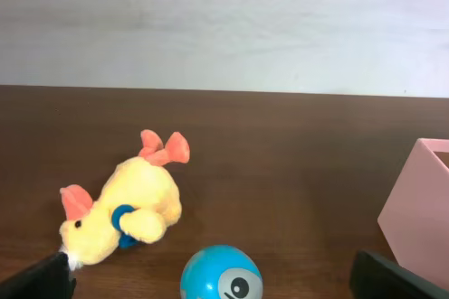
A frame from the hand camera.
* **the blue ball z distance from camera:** 7.3 inches.
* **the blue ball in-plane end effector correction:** Right 0.2 inches, down 3.2 inches.
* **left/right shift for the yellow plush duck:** Left 2.7 inches.
